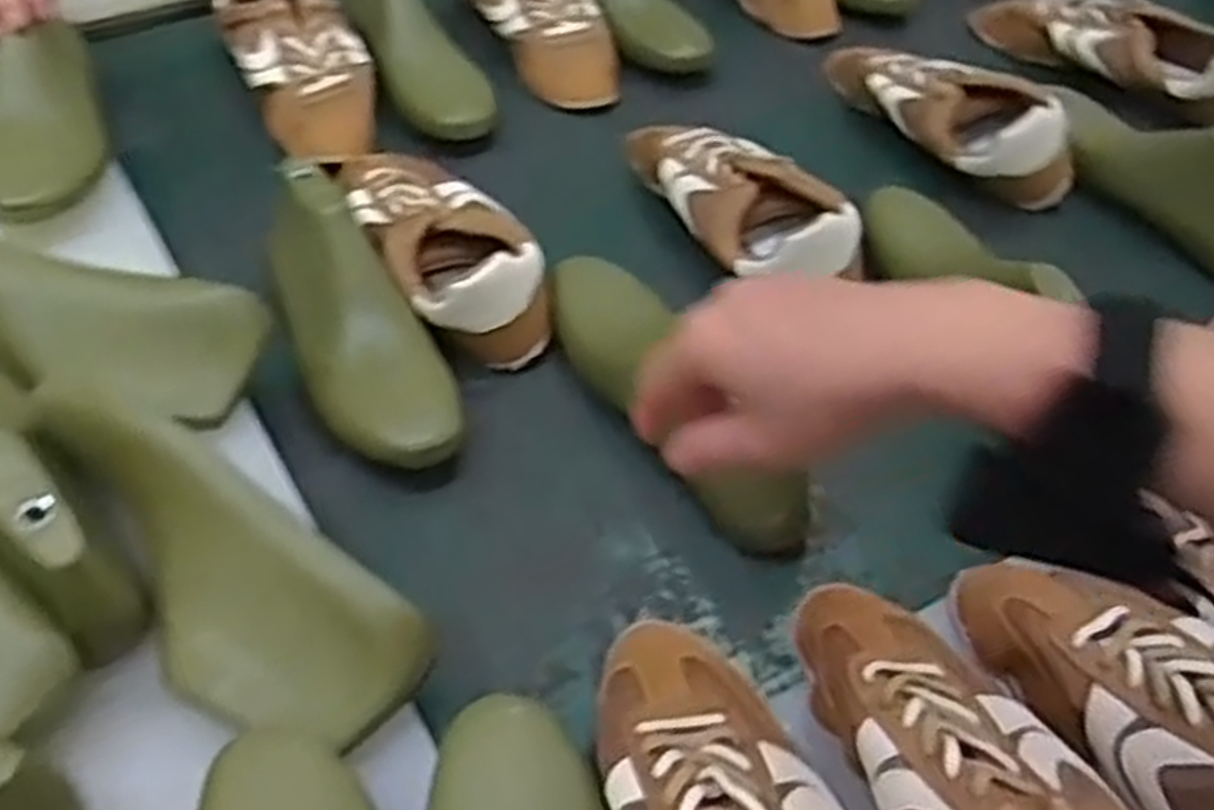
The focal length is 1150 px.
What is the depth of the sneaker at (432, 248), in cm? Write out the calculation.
Edges: (381, 152), (524, 367)
Real size across the view ≈ 18.5 cm
Apparent size = √((524 - 381)² + (367 - 152)²) = 258 px
Distance from the camera = focal length · real size / apparent size = 1150 · 18.5 / 258 = 82.5 cm
